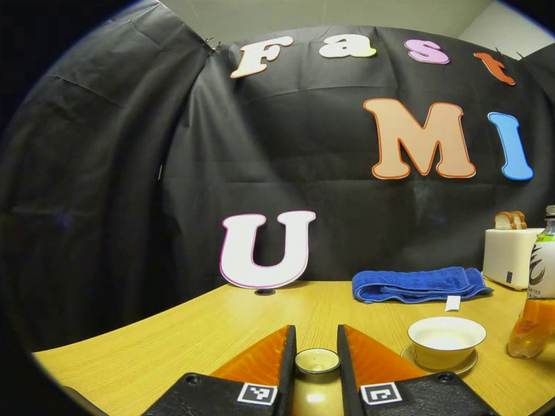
Question: The point at (414, 273) — depth?
Answer: About 50.9 centimetres.

Question: Straight-line distance, the folded blue towel at (419, 285) to the point at (139, 148)?
Answer: Around 93.8 centimetres.

Question: How far is the folded blue towel at (419, 285) from me, looking through this camera?
Answer: Close to 43.4 centimetres.

